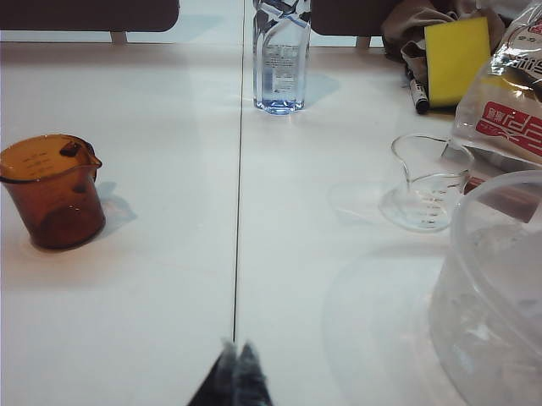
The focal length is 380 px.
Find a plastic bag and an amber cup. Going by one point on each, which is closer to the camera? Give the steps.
Plastic bag: at (508, 101), depth ≈ 33.6 cm
Amber cup: at (53, 190), depth ≈ 24.2 cm
Comparison: 24.2 < 33.6
Closer: amber cup
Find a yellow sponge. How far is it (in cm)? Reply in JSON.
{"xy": [457, 59], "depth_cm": 45.4}
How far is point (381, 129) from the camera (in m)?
0.429
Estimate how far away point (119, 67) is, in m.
0.547
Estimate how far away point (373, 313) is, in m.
0.237
